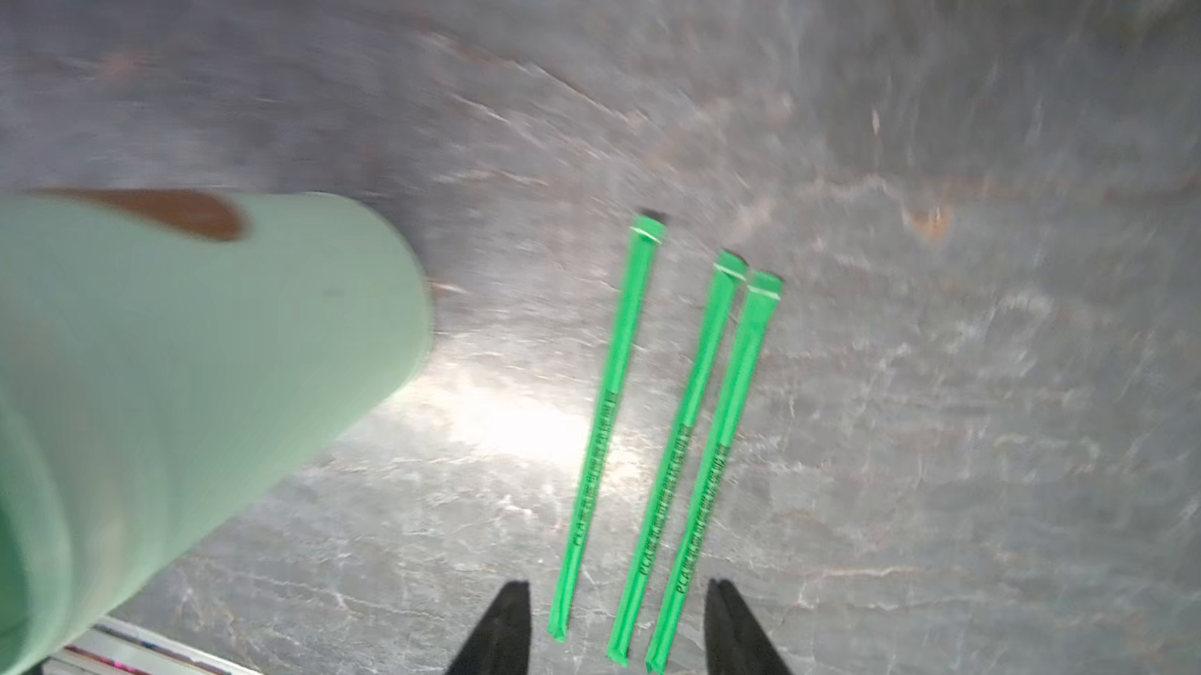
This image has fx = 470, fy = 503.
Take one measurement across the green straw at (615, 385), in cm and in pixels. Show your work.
Physical size: about 23.3 cm
Edges: (561, 641), (651, 219)
Apparent size = sqrt((651 - 561)^2 + (641 - 219)^2) = 431 px
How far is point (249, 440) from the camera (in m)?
0.141
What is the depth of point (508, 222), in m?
0.222
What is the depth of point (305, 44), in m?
0.210
